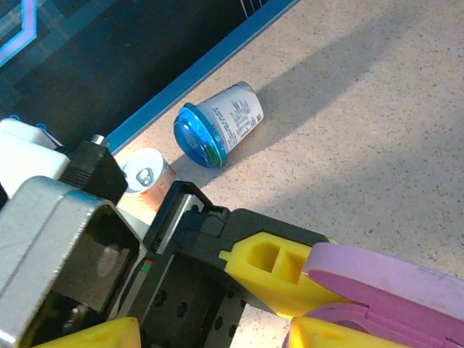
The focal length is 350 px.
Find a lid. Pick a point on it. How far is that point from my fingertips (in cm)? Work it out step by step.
Where the fingertips would meet: pixel (213, 335), depth ~ 9.3 cm
Lid: pixel (198, 139), depth ~ 46.7 cm
Forward = object depth - fingertip depth = 46.7 - 9.3 = 37.4 cm
Right of the fingertips ~ -1.4 cm
Down from the fingertips ~ -12.2 cm
Distance = sqrt(forward**2 + right**2 + down**2) = sqrt(37.4**2 + (-1.4)**2 + (-12.2)**2) = 39.4 cm
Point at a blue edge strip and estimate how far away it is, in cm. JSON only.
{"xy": [252, 24], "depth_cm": 65.9}
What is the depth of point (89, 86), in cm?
59.7
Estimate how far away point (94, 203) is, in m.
0.084
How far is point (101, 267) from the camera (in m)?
0.096
